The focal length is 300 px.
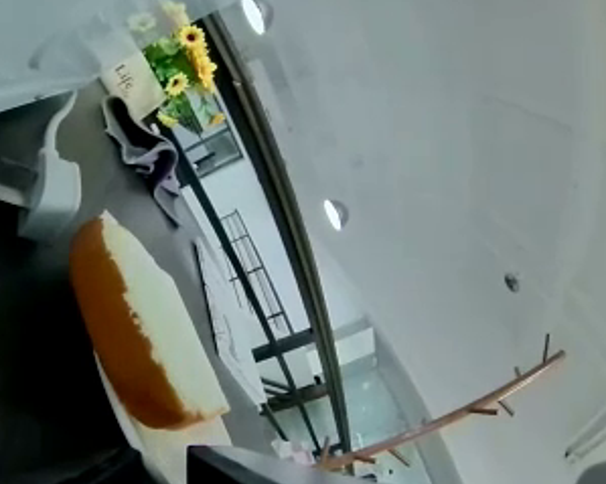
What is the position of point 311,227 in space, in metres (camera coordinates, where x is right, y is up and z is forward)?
(0.158, 0.273, 6.274)

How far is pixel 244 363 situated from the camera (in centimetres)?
43.4

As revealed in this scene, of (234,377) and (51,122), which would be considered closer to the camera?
(51,122)

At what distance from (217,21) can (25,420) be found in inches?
31.41

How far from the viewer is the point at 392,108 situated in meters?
4.005

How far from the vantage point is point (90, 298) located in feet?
0.295

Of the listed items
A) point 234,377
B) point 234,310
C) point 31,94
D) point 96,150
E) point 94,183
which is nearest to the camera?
point 31,94

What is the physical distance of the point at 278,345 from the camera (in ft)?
4.017

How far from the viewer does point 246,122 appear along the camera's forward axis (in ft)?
2.500

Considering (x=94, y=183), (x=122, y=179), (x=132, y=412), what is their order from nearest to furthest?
(x=132, y=412)
(x=94, y=183)
(x=122, y=179)

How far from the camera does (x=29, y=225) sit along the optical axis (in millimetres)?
85

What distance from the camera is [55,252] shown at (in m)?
0.113

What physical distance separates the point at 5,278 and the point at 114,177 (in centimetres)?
20.5

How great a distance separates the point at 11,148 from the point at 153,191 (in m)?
0.265

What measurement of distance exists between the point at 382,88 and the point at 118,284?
443.6cm

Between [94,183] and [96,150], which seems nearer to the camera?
[94,183]

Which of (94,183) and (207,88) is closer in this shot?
(94,183)

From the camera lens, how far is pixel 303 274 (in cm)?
105.7

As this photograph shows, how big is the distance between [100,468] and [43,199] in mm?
98

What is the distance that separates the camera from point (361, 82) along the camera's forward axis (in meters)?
4.171

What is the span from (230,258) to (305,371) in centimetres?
343.7

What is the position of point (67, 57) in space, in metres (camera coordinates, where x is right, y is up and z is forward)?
(-0.088, 0.085, 0.098)

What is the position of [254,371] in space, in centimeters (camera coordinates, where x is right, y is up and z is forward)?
(-7.0, -21.5, 48.6)
